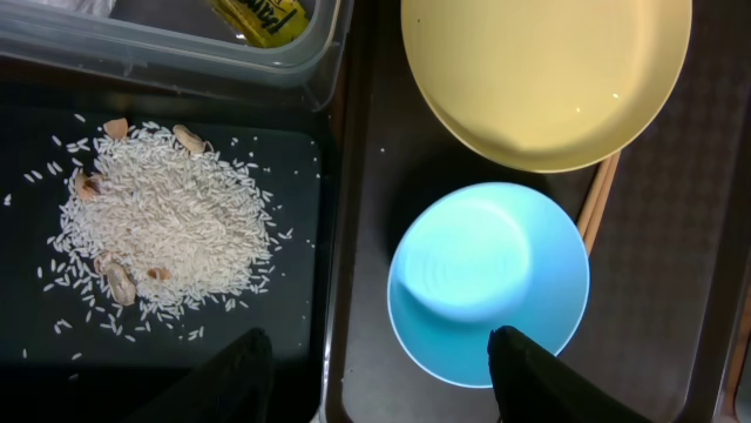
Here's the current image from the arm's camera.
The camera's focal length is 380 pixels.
I want to touch the yellow plate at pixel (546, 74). How should I move, in my own frame in inches?
4.4 inches right, 1.7 inches up, 7.6 inches forward
What lateral correction lines the TCP up with the black tray at pixel (126, 370) in inches?
6.3 inches left
Need to know: does aligning with the light blue bowl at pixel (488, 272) require a leftward move of the jaws? (Y/N)
N
Along the approach vector, what's the offset from the TCP to the light blue bowl in inches?
Approximately 5.7 inches
Determine if the end effector, advanced 5 inches along its pointing direction, would still be short of the black tray at pixel (126, 370). (Y/N)
N
In the end effector frame, what up/down move lines me up with the black tray at pixel (126, 370) in inches?
4.9 inches down
